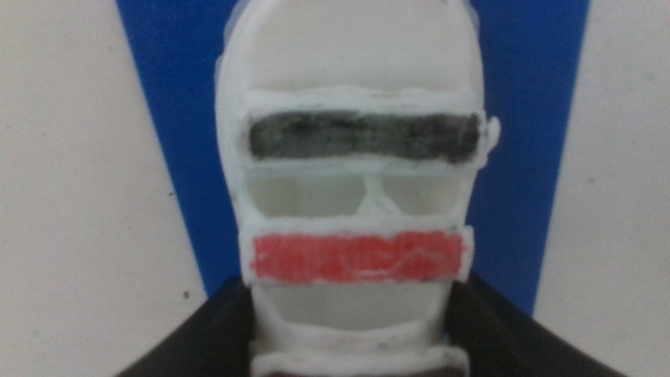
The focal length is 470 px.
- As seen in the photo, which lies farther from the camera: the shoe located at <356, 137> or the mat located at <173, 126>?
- The mat.
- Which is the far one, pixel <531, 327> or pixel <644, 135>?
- Pixel <644, 135>.
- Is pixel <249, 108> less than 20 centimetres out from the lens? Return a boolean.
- True
